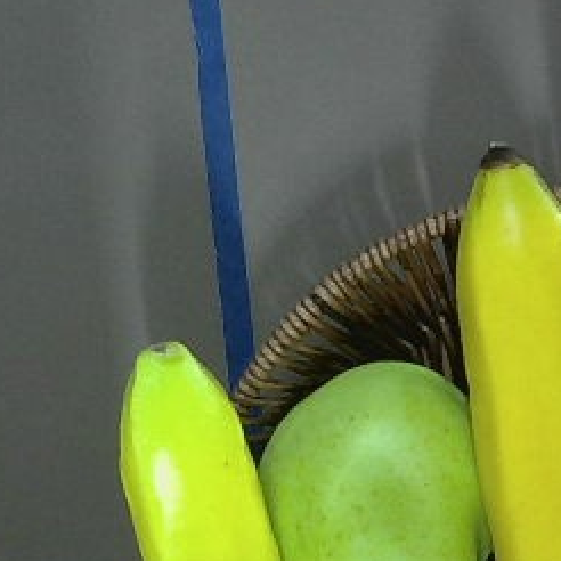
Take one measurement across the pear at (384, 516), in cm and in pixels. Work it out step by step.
Real size ≈ 5.8 cm
Edges: (273, 534), (480, 501)
Size in the image = √((480 − 273)² + (534 − 501)²) = 210 px
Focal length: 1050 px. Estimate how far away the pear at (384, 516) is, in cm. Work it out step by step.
Depth = focal length × real size / size in the image = 1050 × 5.8 / 210 = 29.0 cm
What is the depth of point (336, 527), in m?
0.279
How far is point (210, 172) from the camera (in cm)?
35.5
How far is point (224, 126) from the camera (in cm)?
35.5
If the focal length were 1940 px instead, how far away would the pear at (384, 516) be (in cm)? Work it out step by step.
Depth = focal length × real size / size in the image = 1940 × 5.8 / 210 = 53.6 cm
